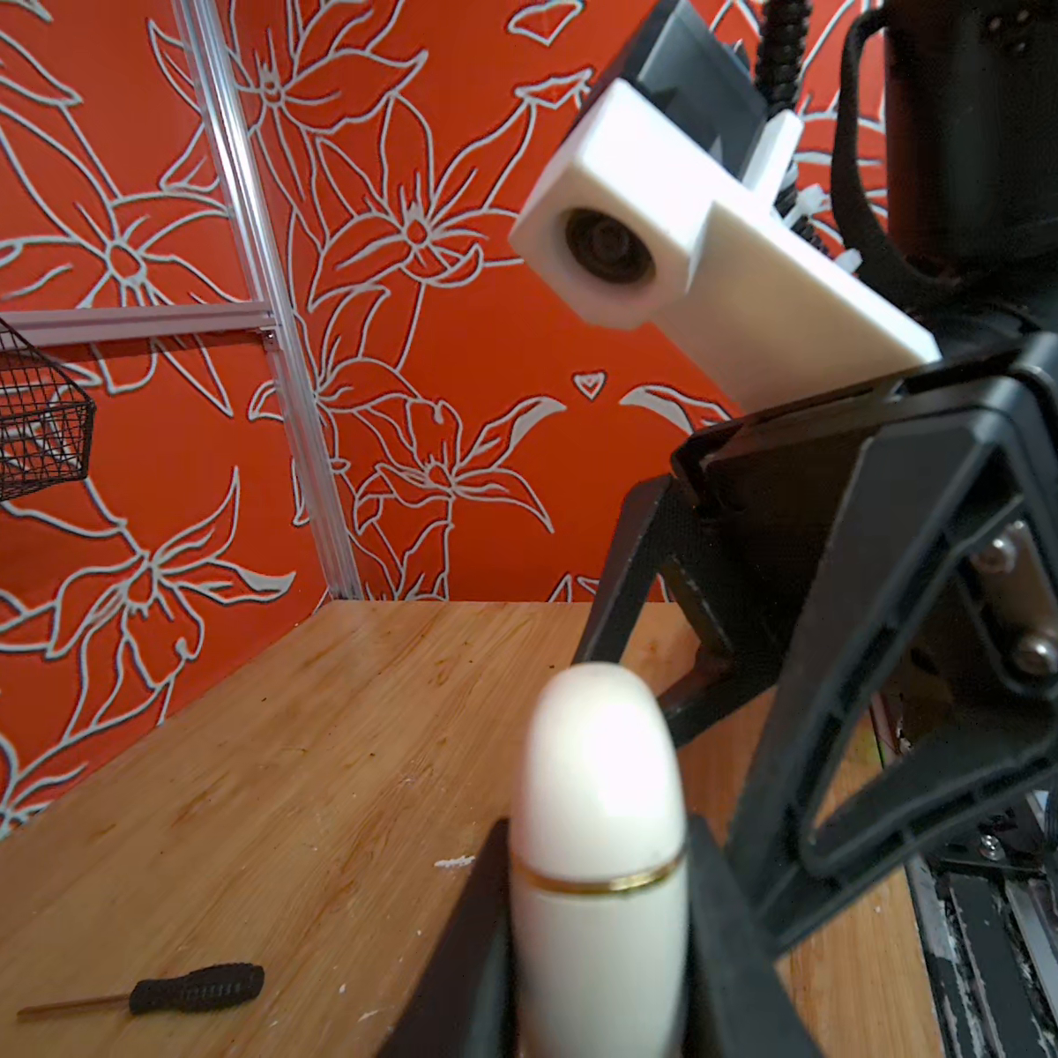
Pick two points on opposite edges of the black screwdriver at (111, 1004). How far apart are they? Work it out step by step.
Physical size ≈ 15.4 cm
Endpoints: (19, 1020), (263, 979)
Size in the image = √((263 - 19)² + (1020 - 979)²) = 247 px
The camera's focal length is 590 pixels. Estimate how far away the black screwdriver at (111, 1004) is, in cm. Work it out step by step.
Depth = focal length · physical size / size in the image = 590 · 15.4 / 247 = 36.8 cm
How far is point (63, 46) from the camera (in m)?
0.594
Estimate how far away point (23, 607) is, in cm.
55.5
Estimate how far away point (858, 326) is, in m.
0.122
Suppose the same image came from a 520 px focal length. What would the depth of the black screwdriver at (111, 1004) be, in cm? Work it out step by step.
Depth = focal length · physical size / size in the image = 520 · 15.4 / 247 = 32.4 cm
